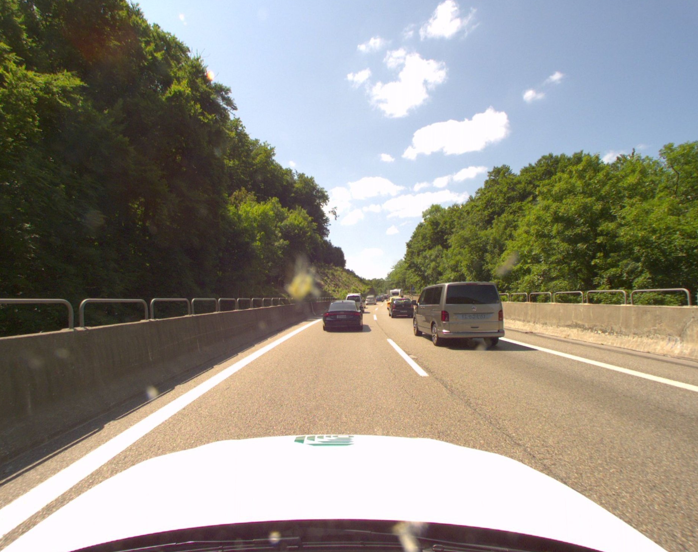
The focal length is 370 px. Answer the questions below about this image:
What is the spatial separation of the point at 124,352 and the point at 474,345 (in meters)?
9.17

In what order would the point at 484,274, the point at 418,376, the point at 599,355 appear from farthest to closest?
the point at 484,274 > the point at 599,355 > the point at 418,376

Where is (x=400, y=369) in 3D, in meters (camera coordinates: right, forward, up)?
(1.02, 7.62, -1.91)

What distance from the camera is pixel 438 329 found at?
421 inches

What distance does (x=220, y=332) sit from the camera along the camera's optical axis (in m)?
10.0

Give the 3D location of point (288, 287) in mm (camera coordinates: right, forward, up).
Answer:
(-12936, 75159, -2427)

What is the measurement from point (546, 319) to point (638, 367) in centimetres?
715

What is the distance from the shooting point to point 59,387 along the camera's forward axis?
4004mm

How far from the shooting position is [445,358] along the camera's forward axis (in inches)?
349

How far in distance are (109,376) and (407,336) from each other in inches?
416

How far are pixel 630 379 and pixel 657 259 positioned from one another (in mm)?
12336

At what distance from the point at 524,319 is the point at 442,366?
33.6 feet

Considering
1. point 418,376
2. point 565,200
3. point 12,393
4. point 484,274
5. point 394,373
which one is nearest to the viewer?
point 12,393

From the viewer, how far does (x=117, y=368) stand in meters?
5.19

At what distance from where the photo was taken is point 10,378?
3.45 metres

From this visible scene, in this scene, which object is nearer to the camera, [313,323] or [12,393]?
[12,393]

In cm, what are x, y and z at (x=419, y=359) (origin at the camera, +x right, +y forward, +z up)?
(165, 885, -197)

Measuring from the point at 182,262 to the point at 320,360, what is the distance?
26371mm

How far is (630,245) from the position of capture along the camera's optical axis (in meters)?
17.2

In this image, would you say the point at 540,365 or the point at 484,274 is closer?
the point at 540,365

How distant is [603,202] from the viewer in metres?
19.9

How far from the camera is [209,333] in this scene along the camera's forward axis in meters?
9.09
